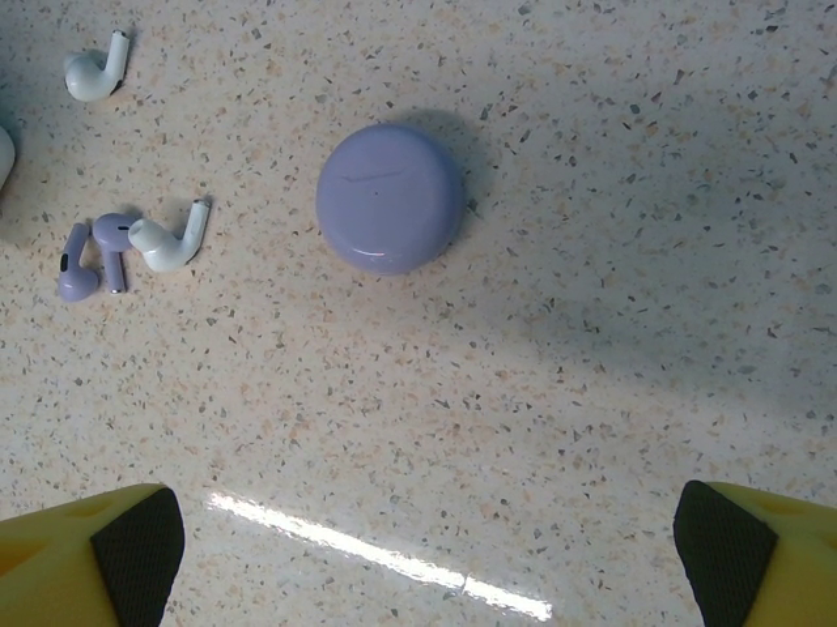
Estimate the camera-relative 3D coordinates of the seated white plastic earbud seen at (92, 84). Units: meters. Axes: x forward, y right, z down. (0.207, -0.134, -0.096)
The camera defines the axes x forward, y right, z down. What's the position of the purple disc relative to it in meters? (0.161, -0.009, -0.035)
